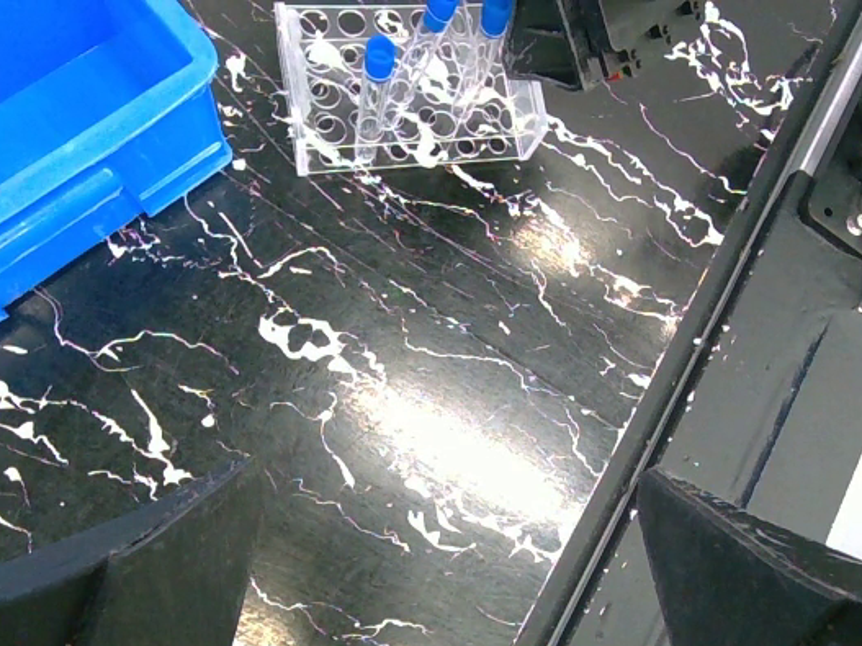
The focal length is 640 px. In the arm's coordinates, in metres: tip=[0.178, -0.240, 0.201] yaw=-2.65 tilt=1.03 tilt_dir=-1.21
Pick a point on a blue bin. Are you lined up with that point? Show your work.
Blue bin: at (130, 143)
Where the gripper would land if lowered straight down: (378, 487)
Error right in the picture ≈ -0.112 m
Error up in the picture ≈ 0.137 m
Picture right, in the arm's axes = (cos(yaw), sin(yaw)) = (cos(-2.65), sin(-2.65)) = (-0.882, -0.472)
Picture up, in the arm's axes = (-sin(yaw), cos(yaw)) = (0.472, -0.882)
Move = error right × picture right + error up × picture up = -0.112 × (-0.882, -0.472) + 0.137 × (0.472, -0.882) = (0.163, -0.068) m
Goal = tip + move = (0.178, -0.240) + (0.163, -0.068) = (0.341, -0.308) m
Length of the move = √(0.163² + (-0.068)²) = 0.177 m
Lined up (within 0.02 m)? 0.177 ≥ 0.02, so no
